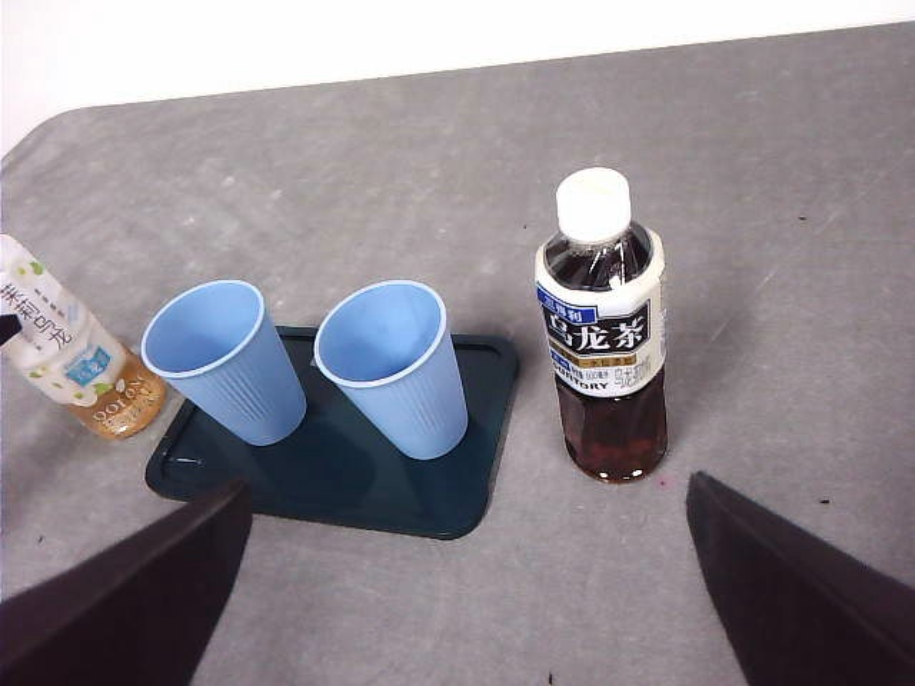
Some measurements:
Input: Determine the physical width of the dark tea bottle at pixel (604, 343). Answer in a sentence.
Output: My estimate is 5.5 cm.
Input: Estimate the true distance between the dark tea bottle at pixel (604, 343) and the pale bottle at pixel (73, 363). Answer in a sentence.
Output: That's roughly 36.8 cm.
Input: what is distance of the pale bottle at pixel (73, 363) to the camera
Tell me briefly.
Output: About 44.8 cm from the camera.
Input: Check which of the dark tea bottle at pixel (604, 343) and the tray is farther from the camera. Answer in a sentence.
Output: The tray is more distant.
